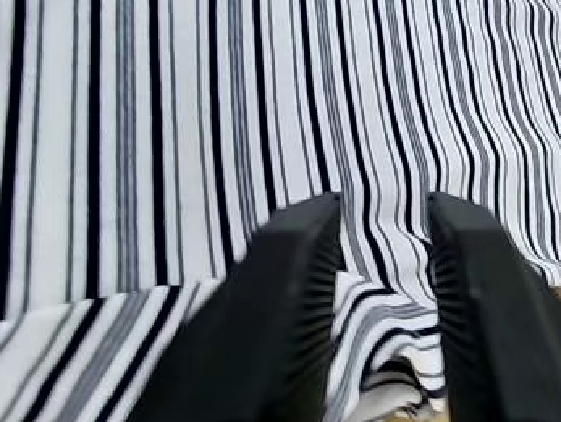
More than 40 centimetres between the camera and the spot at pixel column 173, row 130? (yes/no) No
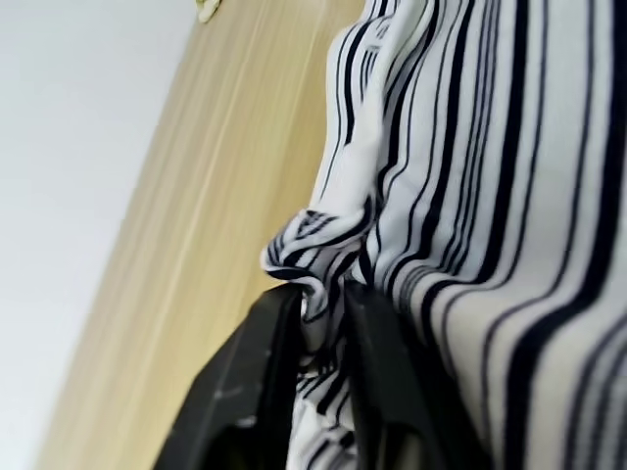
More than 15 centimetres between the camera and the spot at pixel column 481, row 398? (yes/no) No
